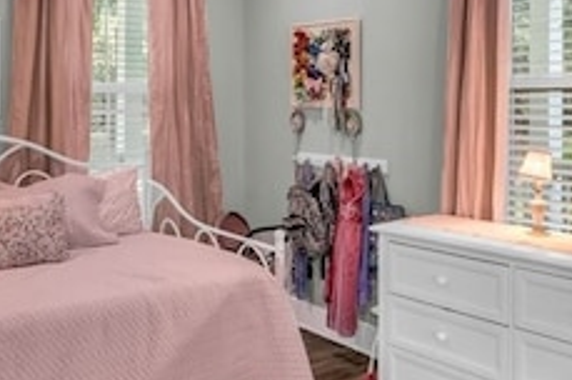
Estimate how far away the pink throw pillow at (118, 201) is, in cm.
380.1
